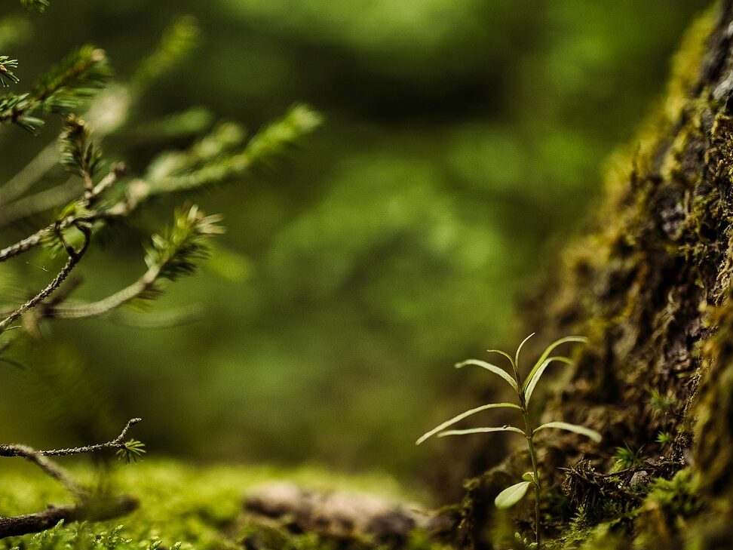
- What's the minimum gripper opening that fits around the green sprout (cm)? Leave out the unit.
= 6.9
